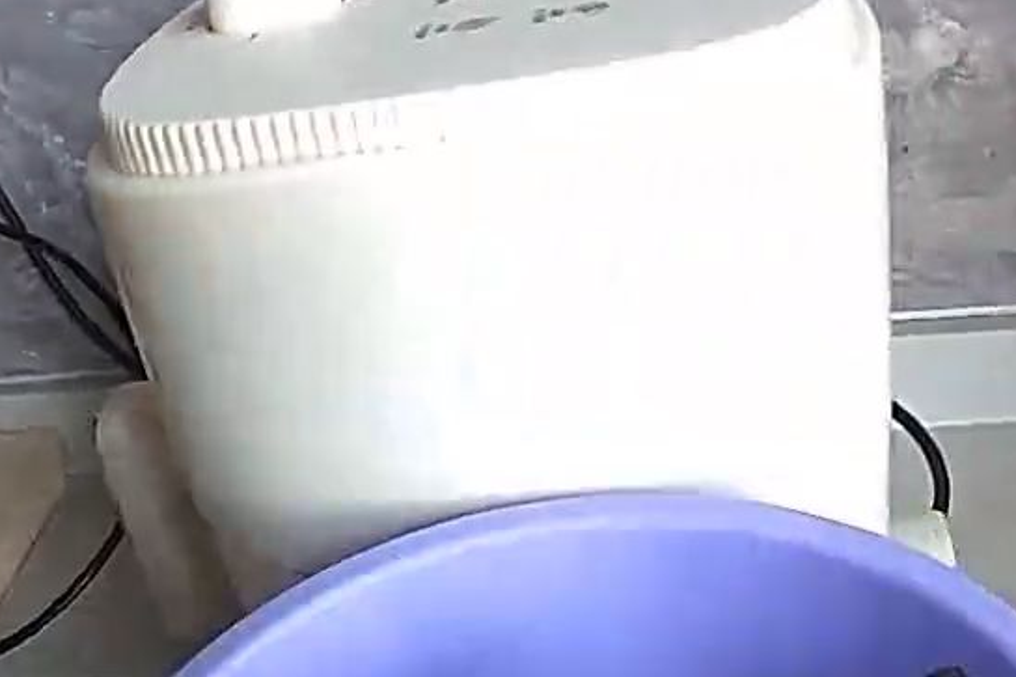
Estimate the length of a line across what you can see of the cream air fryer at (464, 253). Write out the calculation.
True size ≈ 18.2 cm
Endpoints: (127, 302), (885, 192)
Size in pixels = sqrt((885 - 127)^2 + (302 - 192)^2) = 766 px
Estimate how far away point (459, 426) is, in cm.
25.5
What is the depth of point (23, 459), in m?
0.557
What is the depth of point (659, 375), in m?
0.249
